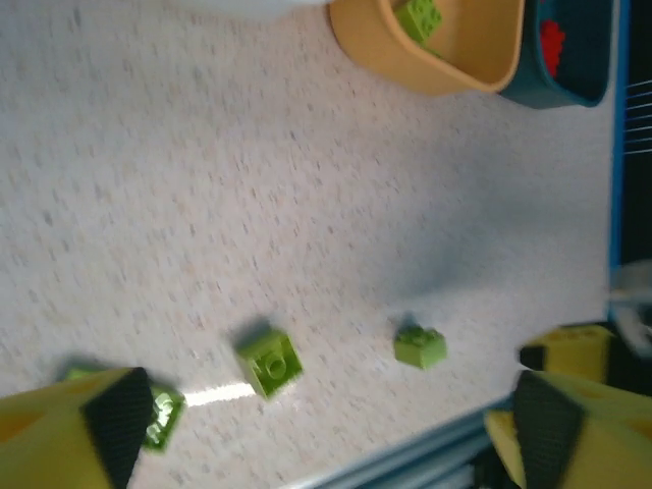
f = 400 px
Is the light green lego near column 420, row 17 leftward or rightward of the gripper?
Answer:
right
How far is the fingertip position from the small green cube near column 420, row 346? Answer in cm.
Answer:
around 24.7 cm
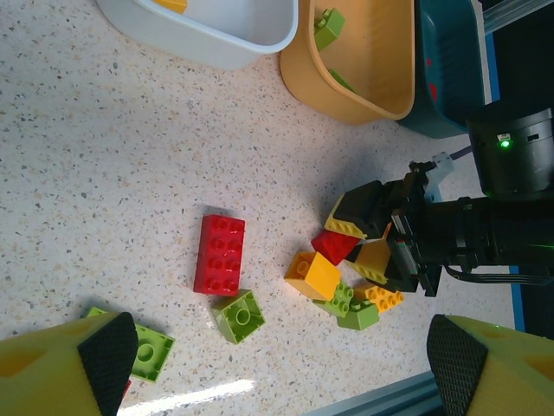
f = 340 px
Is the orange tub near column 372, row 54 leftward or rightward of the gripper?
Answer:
right
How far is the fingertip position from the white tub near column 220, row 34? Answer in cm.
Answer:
around 22.3 cm
